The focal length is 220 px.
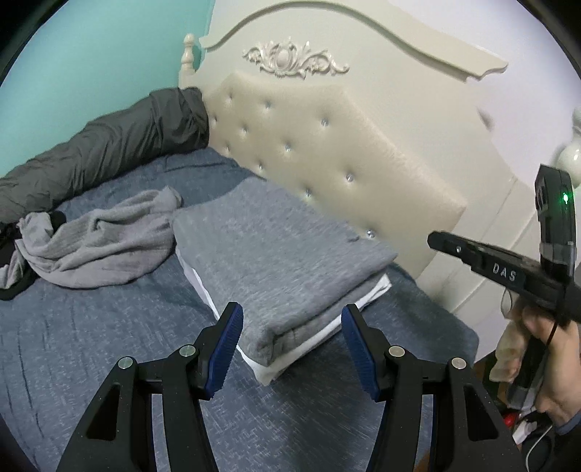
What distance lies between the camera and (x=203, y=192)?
2.008 ft

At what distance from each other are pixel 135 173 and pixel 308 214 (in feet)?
2.356

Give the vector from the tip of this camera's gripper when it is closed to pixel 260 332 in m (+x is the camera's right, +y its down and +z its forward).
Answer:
(-0.026, 0.039, 0.053)

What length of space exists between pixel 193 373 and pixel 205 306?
326 millimetres

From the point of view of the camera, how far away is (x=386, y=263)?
0.889 ft

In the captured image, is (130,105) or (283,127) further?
(130,105)

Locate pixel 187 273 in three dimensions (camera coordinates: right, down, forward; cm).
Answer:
(-17.3, 4.4, 34.6)

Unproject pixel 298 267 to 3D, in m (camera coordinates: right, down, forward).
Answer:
(0.008, 0.022, 0.248)

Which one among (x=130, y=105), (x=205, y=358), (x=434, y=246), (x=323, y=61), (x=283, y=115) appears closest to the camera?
(x=205, y=358)

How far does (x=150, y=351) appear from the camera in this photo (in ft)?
0.947

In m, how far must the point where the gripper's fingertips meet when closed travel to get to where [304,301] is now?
0.080

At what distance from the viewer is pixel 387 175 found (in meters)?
0.403

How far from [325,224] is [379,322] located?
8.00 inches

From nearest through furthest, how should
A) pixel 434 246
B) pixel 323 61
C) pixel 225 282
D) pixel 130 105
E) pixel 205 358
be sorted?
pixel 205 358 < pixel 434 246 < pixel 225 282 < pixel 323 61 < pixel 130 105

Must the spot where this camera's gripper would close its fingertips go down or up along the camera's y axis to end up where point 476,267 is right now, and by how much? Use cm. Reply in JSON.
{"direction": "up", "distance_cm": 2.1}

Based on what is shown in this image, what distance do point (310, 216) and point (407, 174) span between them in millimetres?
216

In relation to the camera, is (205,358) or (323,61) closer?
(205,358)

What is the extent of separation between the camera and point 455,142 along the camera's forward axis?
0.286m

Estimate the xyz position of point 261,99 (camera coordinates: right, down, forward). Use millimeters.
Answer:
(-84, -417, 529)

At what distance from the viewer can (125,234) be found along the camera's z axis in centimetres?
39.3

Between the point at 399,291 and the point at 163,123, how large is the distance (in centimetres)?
90.3

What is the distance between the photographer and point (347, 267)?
24.6cm

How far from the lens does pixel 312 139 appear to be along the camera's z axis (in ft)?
1.603

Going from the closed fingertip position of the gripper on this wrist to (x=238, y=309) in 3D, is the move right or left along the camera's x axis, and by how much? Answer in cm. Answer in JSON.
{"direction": "left", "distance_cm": 2.7}

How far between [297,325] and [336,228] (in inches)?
6.59

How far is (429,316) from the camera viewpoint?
0.372m

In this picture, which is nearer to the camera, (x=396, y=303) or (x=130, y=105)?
(x=396, y=303)
